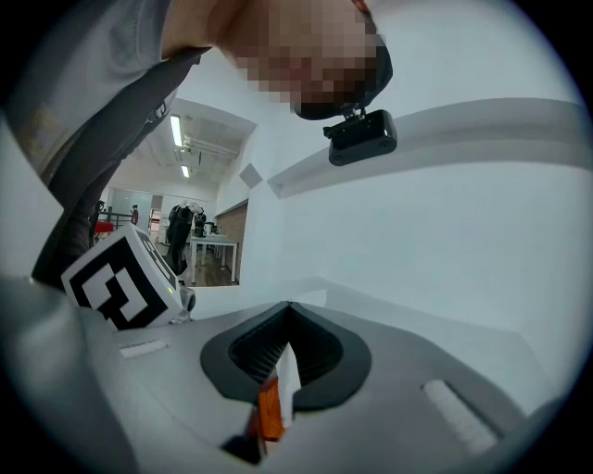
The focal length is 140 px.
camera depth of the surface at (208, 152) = 10 ft.
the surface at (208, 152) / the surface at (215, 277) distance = 10 ft.
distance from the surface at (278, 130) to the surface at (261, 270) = 5 ft.
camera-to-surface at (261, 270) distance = 4 ft.
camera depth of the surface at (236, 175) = 9 ft.
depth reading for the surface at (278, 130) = 4 ft.
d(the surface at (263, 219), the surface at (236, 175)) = 7 ft.
